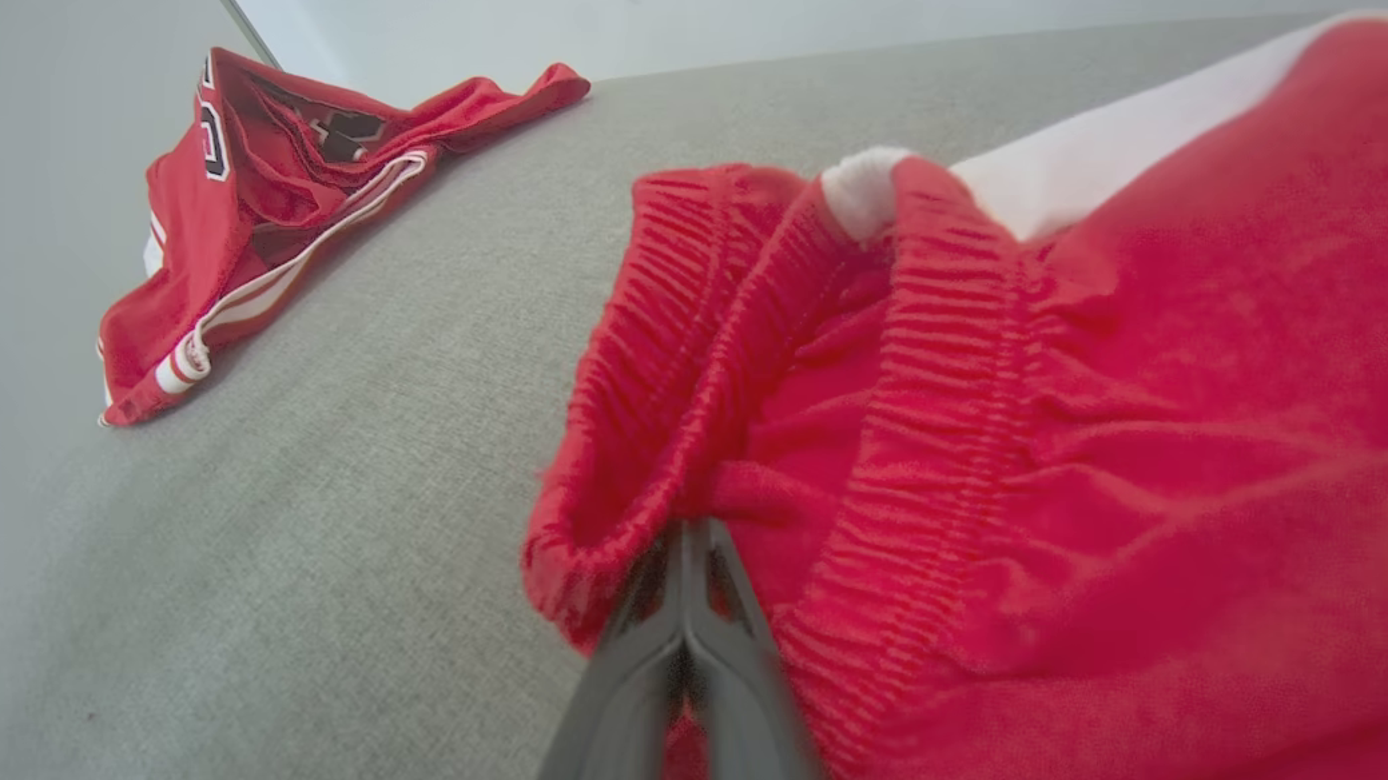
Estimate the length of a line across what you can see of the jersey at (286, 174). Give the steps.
Physical size ≈ 10.0 cm
Endpoints: (204, 65), (340, 244)
Size in pixels = √((340 − 204)² + (244 − 65)²) = 225 px
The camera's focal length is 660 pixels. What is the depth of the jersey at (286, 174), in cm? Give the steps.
Depth = focal length × physical size ÷ size in pixels = 660 × 10.0 ÷ 225 = 29.3 cm
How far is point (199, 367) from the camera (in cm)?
26.2
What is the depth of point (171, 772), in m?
0.144
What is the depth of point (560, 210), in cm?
25.1
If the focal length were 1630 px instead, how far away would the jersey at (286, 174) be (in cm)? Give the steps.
Depth = focal length × physical size ÷ size in pixels = 1630 × 10.0 ÷ 225 = 72.4 cm
